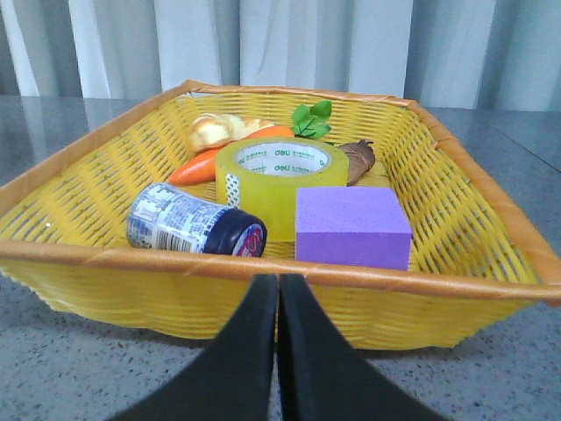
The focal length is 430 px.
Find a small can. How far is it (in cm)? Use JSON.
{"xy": [195, 222], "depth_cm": 25.8}
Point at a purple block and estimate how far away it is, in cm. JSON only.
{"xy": [352, 226], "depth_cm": 22.8}
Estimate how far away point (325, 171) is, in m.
0.330
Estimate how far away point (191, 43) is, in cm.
70.1
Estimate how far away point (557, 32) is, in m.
0.661
